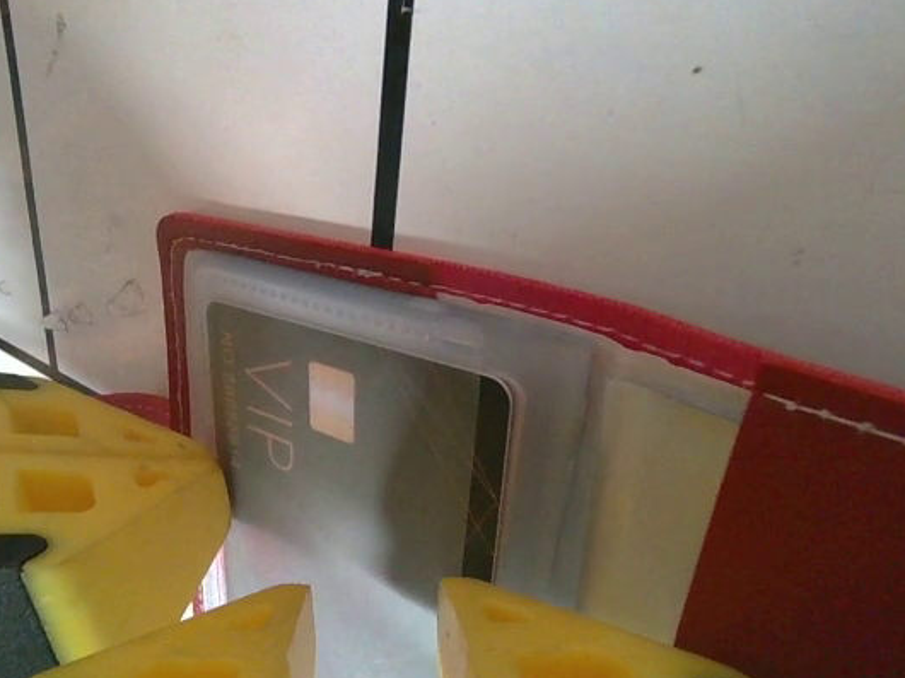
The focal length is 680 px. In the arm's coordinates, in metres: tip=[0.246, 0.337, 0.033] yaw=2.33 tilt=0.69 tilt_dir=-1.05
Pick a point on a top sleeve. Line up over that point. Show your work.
Top sleeve: pixel (378, 465)
Spot straight below the gripper: (421, 576)
Offset right in the picture: about -0.008 m
Offset up in the picture: about 0.017 m
Picture right, in the arm's axes = (cos(yaw), sin(yaw)) = (cos(2.33), sin(2.33)) = (-0.688, 0.725)
Picture up, in the arm's axes = (-sin(yaw), cos(yaw)) = (-0.725, -0.688)
Move = offset right * picture right + offset up * picture up = -0.008 * (-0.688, 0.725) + 0.017 * (-0.725, -0.688) = (-0.007, -0.017) m
New position = tip + move = (0.246, 0.337) + (-0.007, -0.017) = (0.239, 0.320) m
Length of the move = sqrt((-0.007)^2 + (-0.017)^2) = 0.018 m
Lined up before moving (within 0.02 m)? 0.018 < 0.02, so yes
